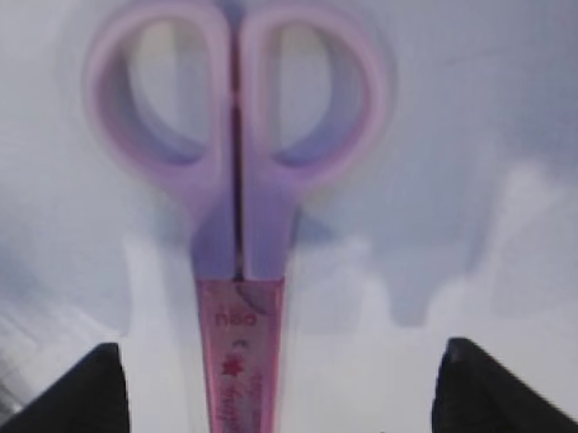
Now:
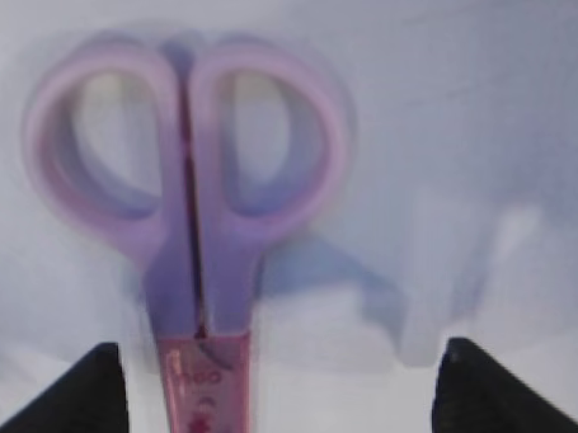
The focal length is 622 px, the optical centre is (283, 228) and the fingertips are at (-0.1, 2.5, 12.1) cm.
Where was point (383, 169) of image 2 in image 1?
[418, 126]
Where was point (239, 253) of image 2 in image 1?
[278, 202]
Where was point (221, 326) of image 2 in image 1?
[258, 271]
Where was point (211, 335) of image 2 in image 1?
[247, 278]
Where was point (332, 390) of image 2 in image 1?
[355, 342]
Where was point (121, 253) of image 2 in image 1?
[167, 196]
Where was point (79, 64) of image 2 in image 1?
[138, 12]
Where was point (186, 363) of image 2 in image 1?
[223, 304]
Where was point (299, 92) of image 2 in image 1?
[345, 46]
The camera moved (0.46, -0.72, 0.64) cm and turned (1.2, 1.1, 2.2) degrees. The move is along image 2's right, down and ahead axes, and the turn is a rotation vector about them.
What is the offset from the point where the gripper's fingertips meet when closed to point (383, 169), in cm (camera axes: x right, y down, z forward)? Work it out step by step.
Same point in image 1: (418, 126)
Lens distortion: small
Corrected for the turn = (418, 126) rotated by (-1.2, -1.1, -2.2) degrees = (401, 135)
Shift in y = 135 − 169 = -34 px
Pixels from centre = 135 − 228 = -93 px
Depth = (focal length × move down − pixels from centre × move ahead) ÷ shift = (622 × (-0.72) − (-93) × 0.64) ÷ (-34) = (-447.84 − (-59.52)) ÷ (-34) = -388.32 ÷ (-34) = 11.4 cm
Right of the camera = (x − centre x) × depth ÷ focal length = (383 − 283) × 11.4 ÷ 622 = 1.8 cm
Down from the camera = (y − centre y) × depth ÷ focal length = (169 − 228) × 11.4 ÷ 622 = -1.1 cm
Offset = (right, down, depth) − fingertips = (1.8, -1.1, 11.4) − (-0.1, 2.5, 12.1) = (1.9, -3.6, -0.7) cm
Would closing now pinch that exact spot? no
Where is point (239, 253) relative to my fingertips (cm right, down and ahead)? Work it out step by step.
Same point in image 1: (278, 202)
Lens distortion: small
Corrected for the turn = (278, 202) rotated by (-1.2, -1.1, -2.2) degrees = (265, 215)
Shift in y = 215 − 253 = -38 px
Pixels from centre = 215 − 228 = -13 px
Depth = (focal length × move down − pixels from centre × move ahead) ÷ shift = (622 × (-0.72) − (-13) × 0.64) ÷ (-38) = (-447.84 − (-8.32)) ÷ (-38) = -439.52 ÷ (-38) = 11.6 cm
Right of the camera = (x − centre x) × depth ÷ focal length = (239 − 283) × 11.6 ÷ 622 = -0.8 cm
Down from the camera = (y − centre y) × depth ÷ focal length = (253 − 228) × 11.6 ÷ 622 = 0.5 cm
Offset = (right, down, depth) − fingertips = (-0.8, 0.5, 11.6) − (-0.1, 2.5, 12.1) = (-0.7, -2.0, -0.5) cm
Would closing now pinch that exact spot? no
